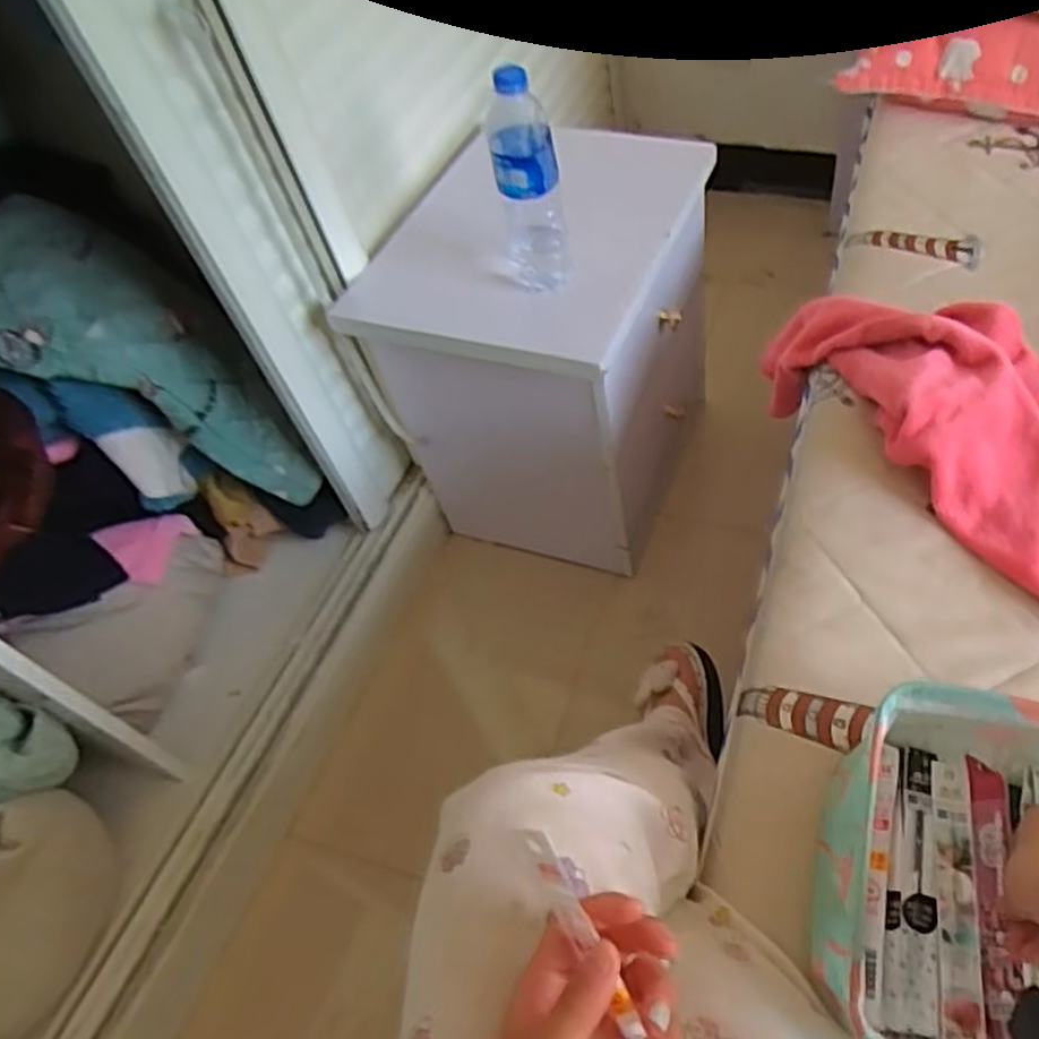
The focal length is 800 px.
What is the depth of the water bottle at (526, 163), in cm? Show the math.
Endpoints: (506, 62), (547, 290)
Real size ≈ 23.7 cm
Size in the image = sqrt((547 - 506)^2 + (290 - 62)^2) = 232 px
Distance = focal length * real size / size in the image = 800 * 23.7 / 232 = 81.7 cm
